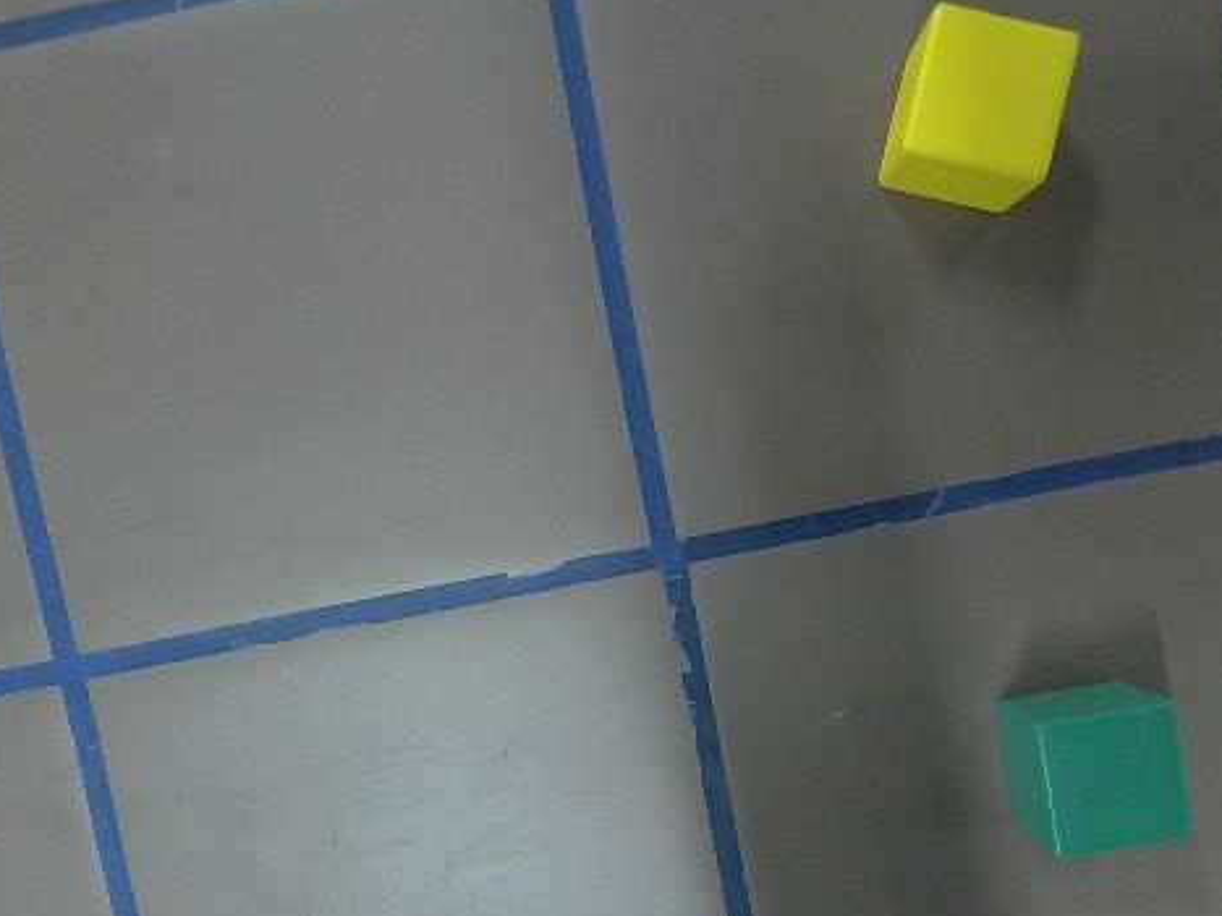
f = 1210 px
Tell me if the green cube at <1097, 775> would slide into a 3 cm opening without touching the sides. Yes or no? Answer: no
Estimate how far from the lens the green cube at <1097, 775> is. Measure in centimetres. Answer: Looks like 42.3 cm.
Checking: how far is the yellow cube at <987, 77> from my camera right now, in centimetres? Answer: Roughly 39.8 cm from the viewpoint.
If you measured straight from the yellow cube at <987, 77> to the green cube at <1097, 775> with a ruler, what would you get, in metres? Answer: Roughly 0.239 m in a straight line.
